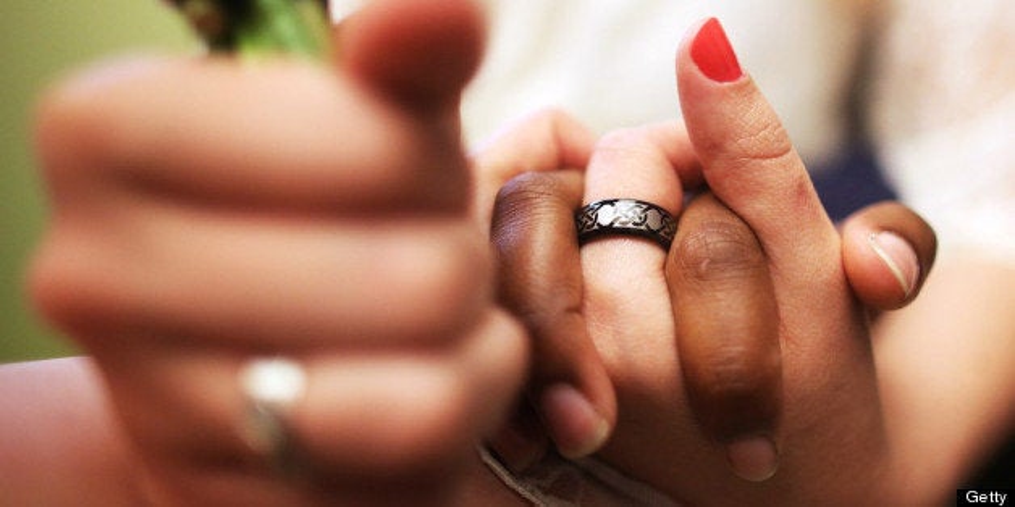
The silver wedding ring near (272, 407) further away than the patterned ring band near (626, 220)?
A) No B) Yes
A
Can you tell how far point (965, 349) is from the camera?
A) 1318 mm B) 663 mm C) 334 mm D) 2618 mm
C
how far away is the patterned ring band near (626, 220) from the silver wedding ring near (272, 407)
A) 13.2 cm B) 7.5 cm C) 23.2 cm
A
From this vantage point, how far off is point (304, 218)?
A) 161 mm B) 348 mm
A
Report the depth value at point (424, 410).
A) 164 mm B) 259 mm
A
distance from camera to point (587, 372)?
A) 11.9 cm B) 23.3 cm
B
